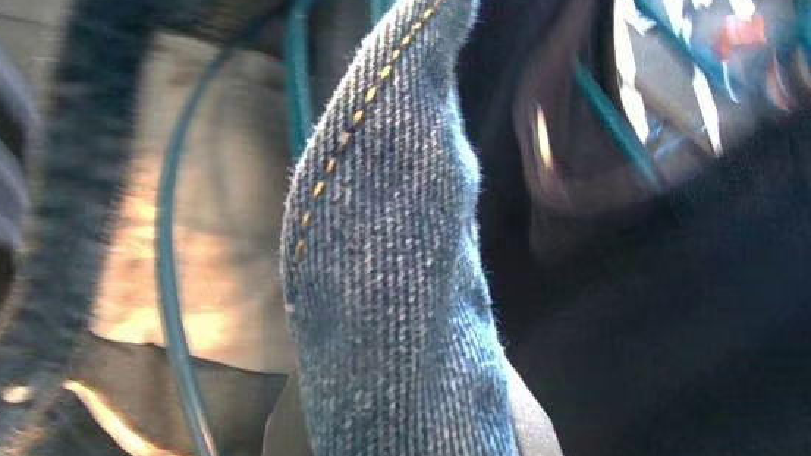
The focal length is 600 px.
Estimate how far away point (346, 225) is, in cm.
6.0
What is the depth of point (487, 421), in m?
0.061
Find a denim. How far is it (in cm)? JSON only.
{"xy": [402, 361], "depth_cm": 5.9}
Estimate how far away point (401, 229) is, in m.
0.060
